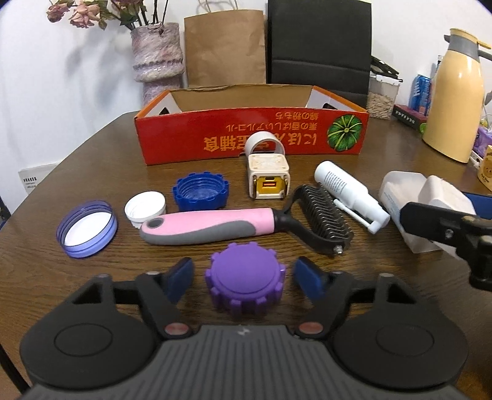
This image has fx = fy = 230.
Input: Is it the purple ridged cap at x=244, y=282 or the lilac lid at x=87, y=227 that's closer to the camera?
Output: The purple ridged cap.
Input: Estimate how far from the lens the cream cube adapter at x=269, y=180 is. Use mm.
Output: Around 223 mm.
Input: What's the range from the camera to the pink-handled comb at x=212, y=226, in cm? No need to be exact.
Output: Around 18 cm.
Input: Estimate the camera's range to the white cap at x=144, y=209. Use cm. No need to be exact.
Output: Around 20 cm.
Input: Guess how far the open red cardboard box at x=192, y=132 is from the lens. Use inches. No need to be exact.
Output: Around 11 in.
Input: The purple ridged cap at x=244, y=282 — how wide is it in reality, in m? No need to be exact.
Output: Around 0.05 m.
